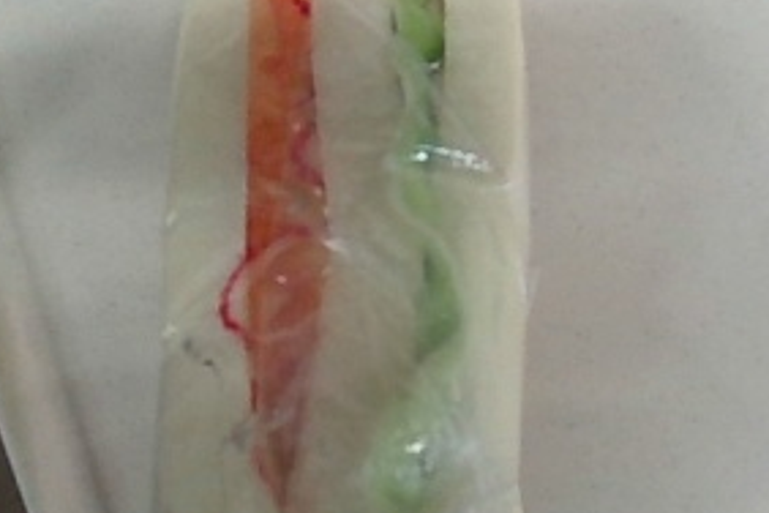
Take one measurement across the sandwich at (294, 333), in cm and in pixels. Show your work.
True span: about 4.5 cm
Endpoints: (165, 329), (522, 341)
Span in the image = sqrt((522 - 165)^2 + (341 - 329)^2) = 357 px
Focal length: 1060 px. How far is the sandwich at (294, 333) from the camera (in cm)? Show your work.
Depth = focal length * true span / span in the image = 1060 * 4.5 / 357 = 13.4 cm
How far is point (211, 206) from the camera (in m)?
0.140
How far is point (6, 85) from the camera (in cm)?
20.5
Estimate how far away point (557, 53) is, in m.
0.195
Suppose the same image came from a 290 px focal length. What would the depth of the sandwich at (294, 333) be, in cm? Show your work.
Depth = focal length * true span / span in the image = 290 * 4.5 / 357 = 3.7 cm
